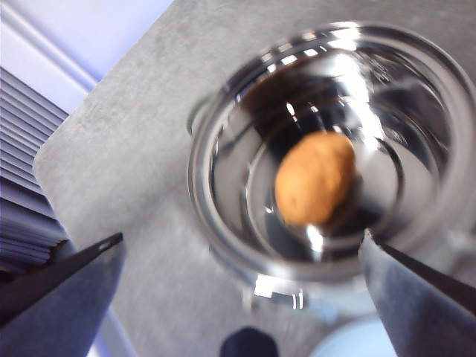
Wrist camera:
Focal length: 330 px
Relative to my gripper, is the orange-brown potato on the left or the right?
Right

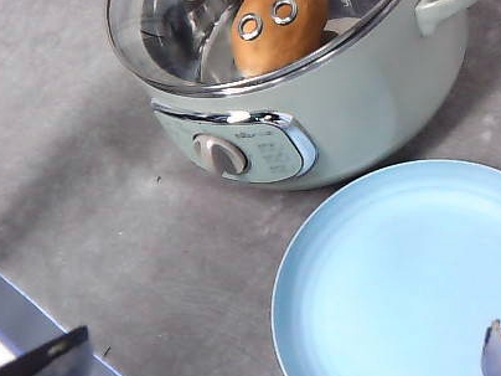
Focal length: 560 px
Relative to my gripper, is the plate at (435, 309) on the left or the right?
Right

